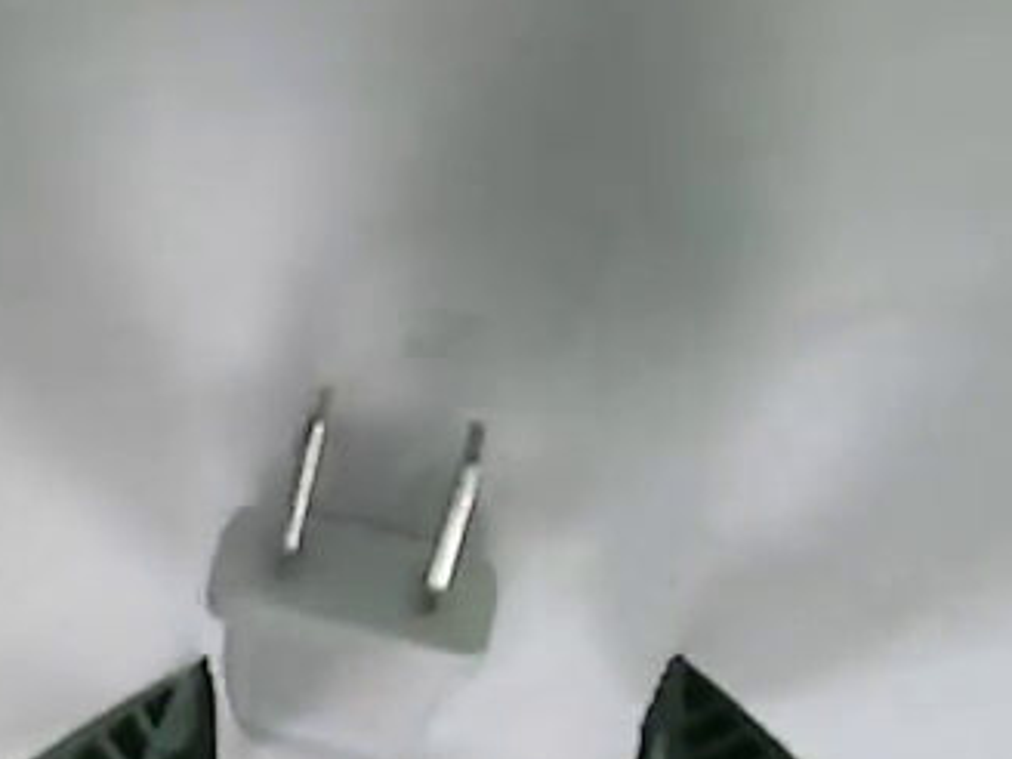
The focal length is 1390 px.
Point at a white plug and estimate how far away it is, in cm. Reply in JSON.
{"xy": [356, 624], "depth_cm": 11.6}
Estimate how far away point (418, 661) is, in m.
0.116
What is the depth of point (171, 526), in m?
0.130
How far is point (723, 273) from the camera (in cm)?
10.8
